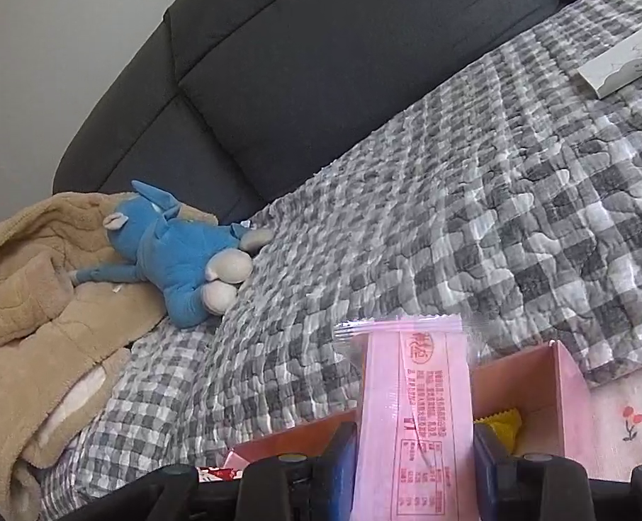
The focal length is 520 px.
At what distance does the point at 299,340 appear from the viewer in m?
0.39

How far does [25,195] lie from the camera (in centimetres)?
139.5

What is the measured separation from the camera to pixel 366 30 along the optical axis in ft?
2.26

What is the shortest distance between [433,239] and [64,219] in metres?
0.86

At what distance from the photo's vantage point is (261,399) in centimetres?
39.4

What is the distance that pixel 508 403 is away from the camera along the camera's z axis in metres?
0.24

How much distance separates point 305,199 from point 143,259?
10.91 inches

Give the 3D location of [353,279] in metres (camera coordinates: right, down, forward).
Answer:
(0.024, 0.014, 0.383)

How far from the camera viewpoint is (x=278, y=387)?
383mm

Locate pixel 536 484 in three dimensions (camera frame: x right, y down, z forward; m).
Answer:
(0.040, 0.042, 0.087)

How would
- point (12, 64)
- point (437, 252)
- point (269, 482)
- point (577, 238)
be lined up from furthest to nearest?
point (12, 64), point (437, 252), point (577, 238), point (269, 482)

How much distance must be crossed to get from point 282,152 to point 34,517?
0.73 meters

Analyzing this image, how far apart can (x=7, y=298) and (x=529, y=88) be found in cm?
87.1

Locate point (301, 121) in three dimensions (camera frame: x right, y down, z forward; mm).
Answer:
(-33, -207, 768)

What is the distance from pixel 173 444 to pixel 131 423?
0.397 ft

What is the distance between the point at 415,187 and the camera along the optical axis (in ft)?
1.46

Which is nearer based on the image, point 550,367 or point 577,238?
point 550,367

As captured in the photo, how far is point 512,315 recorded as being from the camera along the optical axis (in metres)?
0.26

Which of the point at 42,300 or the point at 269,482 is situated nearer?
the point at 269,482

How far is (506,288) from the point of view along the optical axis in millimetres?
268

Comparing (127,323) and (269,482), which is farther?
(127,323)

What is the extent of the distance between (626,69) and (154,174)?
0.83m

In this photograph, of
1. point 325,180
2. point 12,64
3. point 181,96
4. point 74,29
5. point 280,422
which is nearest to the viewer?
point 280,422
